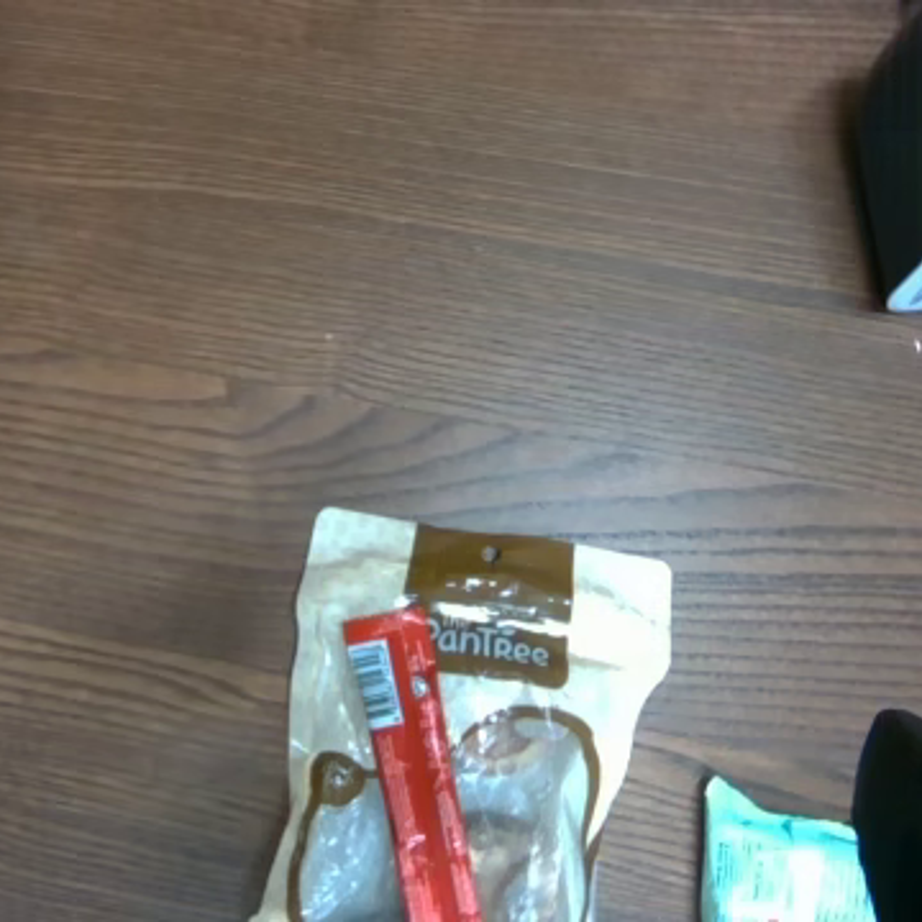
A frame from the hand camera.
Could you tell me how far to the left or right the red stick pack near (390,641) is from the fingers, in m?

With respect to the gripper tips, the lateral displacement of the red stick pack is 0.007m to the left.

Sideways move to line up with the snack bag near (549,610), please. [m]

The left/right gap between the gripper fingers and the snack bag near (549,610) measures 0.058m to the right.

